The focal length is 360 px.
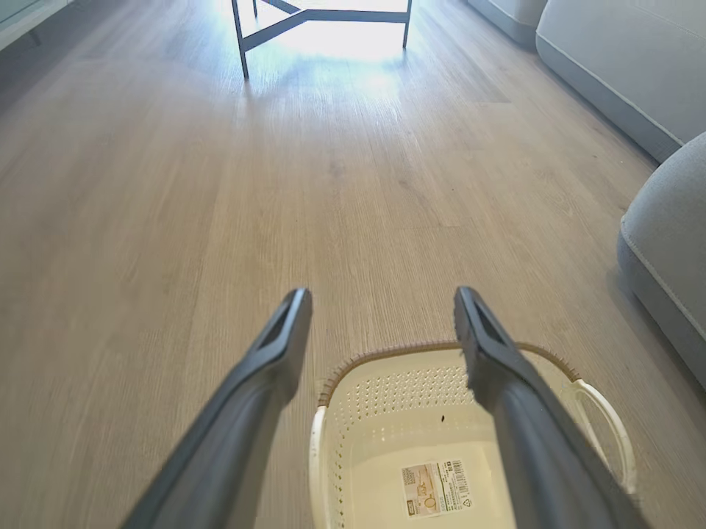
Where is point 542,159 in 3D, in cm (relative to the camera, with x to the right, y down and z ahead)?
(52.0, -29.1, 92.8)

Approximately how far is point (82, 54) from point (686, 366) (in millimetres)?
1849

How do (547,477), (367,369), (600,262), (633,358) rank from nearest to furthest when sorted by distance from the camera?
(547,477) → (367,369) → (633,358) → (600,262)

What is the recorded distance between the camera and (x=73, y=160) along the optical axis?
87.1 centimetres

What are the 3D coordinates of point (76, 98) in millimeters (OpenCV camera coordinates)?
(-775, -470, 1055)

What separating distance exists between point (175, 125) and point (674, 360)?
121.7 centimetres

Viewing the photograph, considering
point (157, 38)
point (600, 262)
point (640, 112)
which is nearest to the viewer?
point (600, 262)

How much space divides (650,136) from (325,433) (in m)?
1.153

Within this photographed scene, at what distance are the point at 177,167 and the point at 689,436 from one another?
109.4 centimetres

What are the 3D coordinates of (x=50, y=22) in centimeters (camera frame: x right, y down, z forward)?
(-116.3, -93.2, 141.2)

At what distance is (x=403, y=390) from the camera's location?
1.517 ft

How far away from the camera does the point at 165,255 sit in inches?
27.44

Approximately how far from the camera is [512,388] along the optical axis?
0.074 meters

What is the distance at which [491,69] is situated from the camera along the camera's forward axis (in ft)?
4.300

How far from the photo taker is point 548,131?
102.8 centimetres

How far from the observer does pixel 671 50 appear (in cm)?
79.8

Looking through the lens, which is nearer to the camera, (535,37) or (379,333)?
(379,333)

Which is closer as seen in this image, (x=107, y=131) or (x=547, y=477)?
(x=547, y=477)

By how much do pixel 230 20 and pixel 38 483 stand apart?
162.3cm

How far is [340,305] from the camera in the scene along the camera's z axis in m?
0.632

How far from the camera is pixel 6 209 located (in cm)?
76.8

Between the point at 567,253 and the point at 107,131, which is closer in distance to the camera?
the point at 567,253

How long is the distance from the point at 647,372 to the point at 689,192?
0.974 ft
